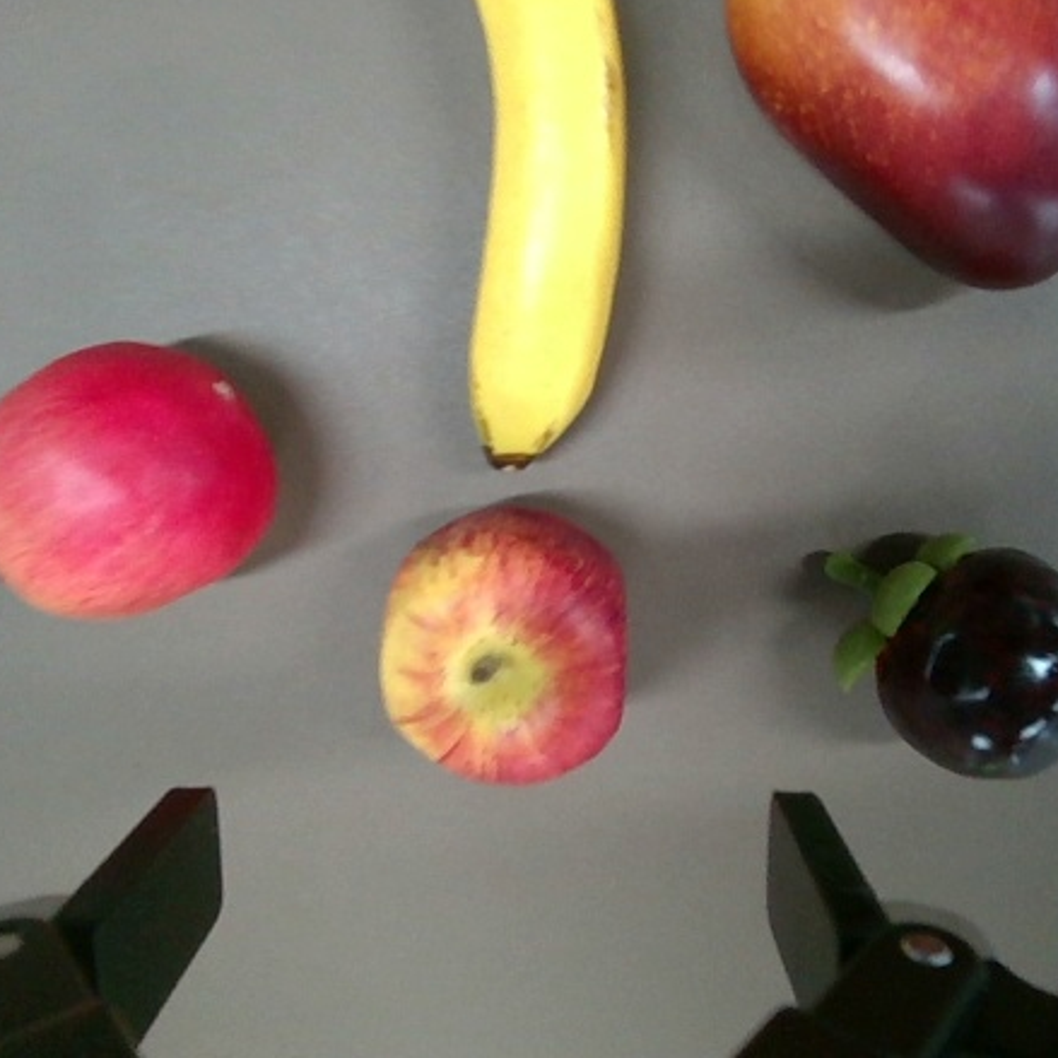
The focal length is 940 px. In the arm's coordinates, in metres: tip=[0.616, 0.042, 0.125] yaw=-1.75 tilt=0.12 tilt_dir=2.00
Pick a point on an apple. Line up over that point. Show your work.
Apple: pixel (504, 622)
Spot straight below the gripper: (541, 687)
Gap right in the picture ≈ -0.009 m
Gap up in the picture ≈ 0.017 m
Picture right, in the arm's axes = (cos(yaw), sin(yaw)) = (cos(-1.75), sin(-1.75)) = (-0.178, -0.984)
Picture up, in the arm's axes = (-sin(yaw), cos(yaw)) = (0.984, -0.178)
Move = gap right * picture right + gap up * picture up = -0.009 * (-0.178, -0.984) + 0.017 * (0.984, -0.178) = (0.018, 0.006) m
Goal = tip + move = (0.616, 0.042) + (0.018, 0.006) = (0.634, 0.048) m
Distance to move = sqrt(0.018^2 + 0.006^2) = 0.019 m
Lined up to begin with (within 0.02 m)? 0.019 < 0.02, so yes
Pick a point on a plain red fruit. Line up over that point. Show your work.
Plain red fruit: pixel (119, 478)
Spot straight below the gripper: (541, 687)
Gap right in the picture ≈ -0.103 m
Gap up in the picture ≈ 0.057 m
Picture right, in the arm's axes = (cos(yaw), sin(yaw)) = (cos(-1.75), sin(-1.75)) = (-0.178, -0.984)
Picture up, in the arm's axes = (-sin(yaw), cos(yaw)) = (0.984, -0.178)
Move = gap right * picture right + gap up * picture up = -0.103 * (-0.178, -0.984) + 0.057 * (0.984, -0.178) = (0.074, 0.091) m
Goal = tip + move = (0.616, 0.042) + (0.074, 0.091) = (0.690, 0.133) m
Distance to move = sqrt(0.074^2 + 0.091^2) = 0.117 m
Lined up to begin with (within 0.02 m)? 0.117 >= 0.02, so no
